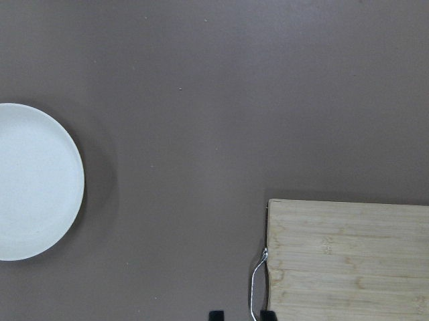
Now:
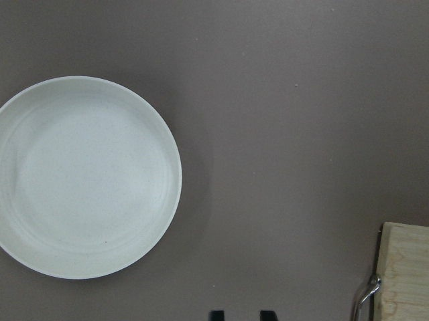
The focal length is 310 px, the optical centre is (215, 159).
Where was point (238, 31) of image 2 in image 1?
[127, 51]
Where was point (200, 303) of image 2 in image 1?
[117, 277]
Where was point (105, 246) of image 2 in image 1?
[37, 235]
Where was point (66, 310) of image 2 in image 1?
[15, 287]
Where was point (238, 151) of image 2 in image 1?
[136, 149]
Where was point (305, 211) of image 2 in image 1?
[199, 195]
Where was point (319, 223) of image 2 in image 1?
[211, 204]
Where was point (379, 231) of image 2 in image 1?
[266, 207]
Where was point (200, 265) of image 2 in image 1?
[114, 246]
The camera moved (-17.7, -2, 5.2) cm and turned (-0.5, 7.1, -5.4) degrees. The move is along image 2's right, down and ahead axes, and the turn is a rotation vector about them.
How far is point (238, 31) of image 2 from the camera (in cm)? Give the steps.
In image 1: (127, 51)
Lens distortion: small
With the camera's turn undone = (127, 51) rotated by (0.5, -7.1, 5.4) degrees = (95, 33)
Disparity in x = 95 − 238 = -143 px
Pixels from centre = 95 − 215 = -120 px
Depth = (focal length × move right − pixels from centre × move ahead) ÷ disparity = (310 × (-17.7) − (-120) × 5.2) ÷ (-143) = (-5487 − (-624)) ÷ (-143) = -4863 ÷ (-143) = 34.0 cm
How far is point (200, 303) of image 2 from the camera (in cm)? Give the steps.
In image 1: (117, 277)
Lens distortion: small
With the camera's turn undone = (117, 277) rotated by (0.5, -7.1, 5.4) degrees = (62, 268)
Disparity in x = 62 − 200 = -138 px
Pixels from centre = 62 − 215 = -153 px
Depth = (focal length × move right − pixels from centre × move ahead) ÷ disparity = (310 × (-17.7) − (-153) × 5.2) ÷ (-138) = (-5487 − (-795.6)) ÷ (-138) = -4691.4 ÷ (-138) = 34.0 cm
